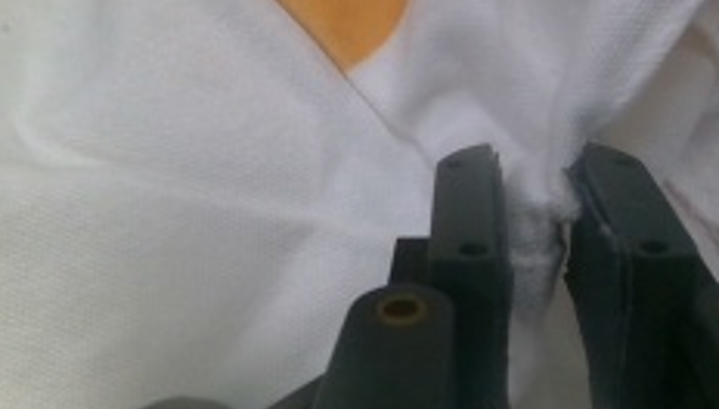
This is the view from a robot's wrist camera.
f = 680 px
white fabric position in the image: (x=543, y=215)
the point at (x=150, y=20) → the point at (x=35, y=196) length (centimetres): 4.0
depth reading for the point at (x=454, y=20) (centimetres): 11.4
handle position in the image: Not visible.
